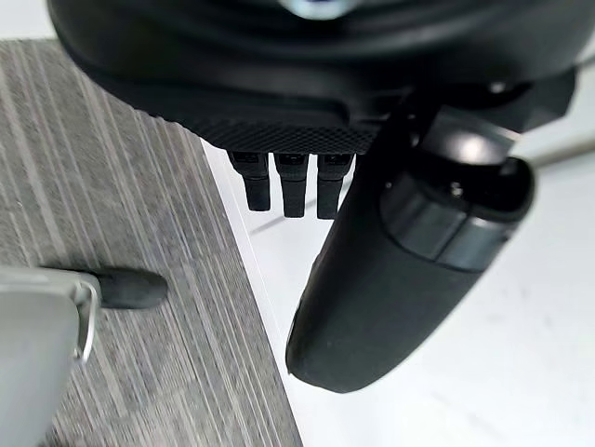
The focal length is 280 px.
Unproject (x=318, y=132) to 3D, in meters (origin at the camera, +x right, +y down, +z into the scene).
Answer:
(0.002, -0.028, 0.076)

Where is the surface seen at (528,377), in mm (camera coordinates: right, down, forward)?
(119, 77, 150)

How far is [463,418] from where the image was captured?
19.6 centimetres

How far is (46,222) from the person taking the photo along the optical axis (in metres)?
0.44

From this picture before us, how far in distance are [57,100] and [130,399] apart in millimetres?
519

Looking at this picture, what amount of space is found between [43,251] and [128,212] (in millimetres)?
135

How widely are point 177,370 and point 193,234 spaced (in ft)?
0.82

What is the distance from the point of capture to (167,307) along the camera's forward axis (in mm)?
505

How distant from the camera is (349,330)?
0.07 m

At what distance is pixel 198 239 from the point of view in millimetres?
540

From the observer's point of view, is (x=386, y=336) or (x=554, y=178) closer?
(x=386, y=336)

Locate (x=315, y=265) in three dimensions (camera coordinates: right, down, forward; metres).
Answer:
(0.001, 0.007, 0.069)

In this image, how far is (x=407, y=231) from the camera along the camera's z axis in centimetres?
4.9

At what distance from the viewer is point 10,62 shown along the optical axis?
0.43 metres

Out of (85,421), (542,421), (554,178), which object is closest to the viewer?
(554,178)

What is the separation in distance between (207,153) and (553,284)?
22.07 inches

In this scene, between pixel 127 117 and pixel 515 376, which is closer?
pixel 515 376

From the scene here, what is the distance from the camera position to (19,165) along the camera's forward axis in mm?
432

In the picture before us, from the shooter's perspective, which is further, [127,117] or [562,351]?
[127,117]

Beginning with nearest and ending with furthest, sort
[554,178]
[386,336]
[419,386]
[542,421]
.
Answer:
[386,336], [554,178], [542,421], [419,386]

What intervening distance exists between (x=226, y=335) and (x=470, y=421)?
0.46m

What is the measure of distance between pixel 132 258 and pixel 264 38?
54.9cm

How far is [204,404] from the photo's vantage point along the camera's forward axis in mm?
514
